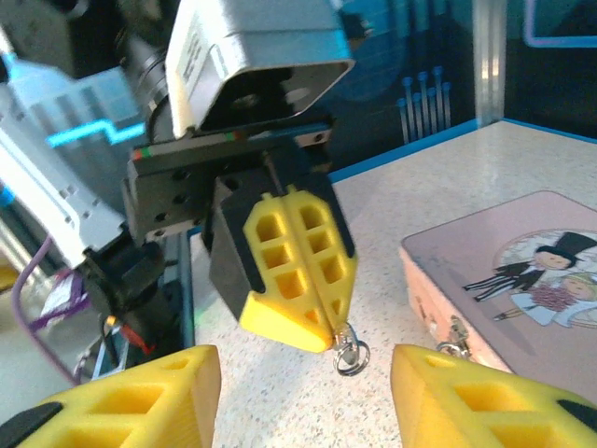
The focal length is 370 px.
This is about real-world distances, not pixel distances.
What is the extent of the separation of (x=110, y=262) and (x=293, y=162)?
1.038 feet

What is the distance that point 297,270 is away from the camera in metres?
0.142

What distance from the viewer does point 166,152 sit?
0.450ft

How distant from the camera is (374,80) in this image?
2.461 ft

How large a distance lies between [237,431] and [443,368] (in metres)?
0.324

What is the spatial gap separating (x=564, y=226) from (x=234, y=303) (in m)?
0.329

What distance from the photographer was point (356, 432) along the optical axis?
312 millimetres

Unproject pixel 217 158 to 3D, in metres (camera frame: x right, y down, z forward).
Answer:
(-0.032, -0.027, 0.142)

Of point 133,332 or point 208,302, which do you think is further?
point 208,302

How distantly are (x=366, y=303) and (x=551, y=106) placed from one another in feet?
1.952

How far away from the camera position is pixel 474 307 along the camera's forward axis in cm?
28.5

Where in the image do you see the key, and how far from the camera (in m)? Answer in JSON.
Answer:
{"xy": [350, 353], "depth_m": 0.140}

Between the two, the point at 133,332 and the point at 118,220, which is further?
the point at 133,332

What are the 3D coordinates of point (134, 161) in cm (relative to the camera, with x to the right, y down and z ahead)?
(-6.0, -2.4, 13.2)

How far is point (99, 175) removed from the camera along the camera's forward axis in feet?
2.184

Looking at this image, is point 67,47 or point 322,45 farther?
point 67,47

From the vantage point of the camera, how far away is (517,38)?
2.383 ft

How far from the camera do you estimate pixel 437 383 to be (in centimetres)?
6.9
